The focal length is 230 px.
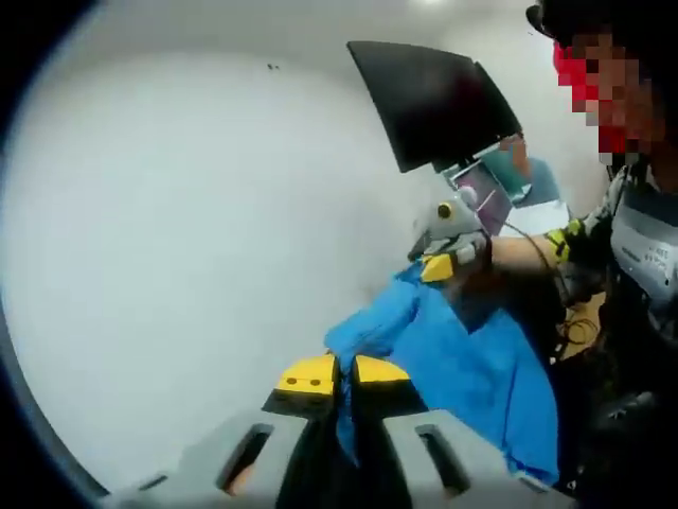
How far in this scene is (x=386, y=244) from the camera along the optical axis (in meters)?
1.095

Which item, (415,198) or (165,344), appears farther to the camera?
(415,198)

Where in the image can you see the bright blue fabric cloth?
(466, 361)

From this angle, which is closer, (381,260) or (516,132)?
(516,132)

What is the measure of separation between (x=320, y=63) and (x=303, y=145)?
98.3 cm

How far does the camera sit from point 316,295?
78.3cm

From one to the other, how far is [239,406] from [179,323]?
0.292m

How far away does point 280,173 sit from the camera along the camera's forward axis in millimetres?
808

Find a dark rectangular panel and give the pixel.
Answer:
(429, 101)

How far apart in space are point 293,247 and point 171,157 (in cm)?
55.1

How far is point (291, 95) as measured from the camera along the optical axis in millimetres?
954

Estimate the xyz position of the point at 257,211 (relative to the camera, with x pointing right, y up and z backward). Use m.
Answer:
(-0.292, 0.150, -0.711)

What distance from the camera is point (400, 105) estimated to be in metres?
0.449

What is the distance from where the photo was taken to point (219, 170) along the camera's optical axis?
0.642m

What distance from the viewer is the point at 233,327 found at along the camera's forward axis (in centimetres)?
56.3

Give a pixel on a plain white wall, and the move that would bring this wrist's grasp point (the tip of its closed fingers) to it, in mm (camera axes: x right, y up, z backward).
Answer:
(190,233), offset (-444, 114, -413)

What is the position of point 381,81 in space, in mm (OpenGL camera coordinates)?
(92, 422, -416)

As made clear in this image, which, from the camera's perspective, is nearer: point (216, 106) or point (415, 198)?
point (216, 106)

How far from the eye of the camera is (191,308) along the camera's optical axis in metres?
0.491

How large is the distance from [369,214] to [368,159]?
0.353 m
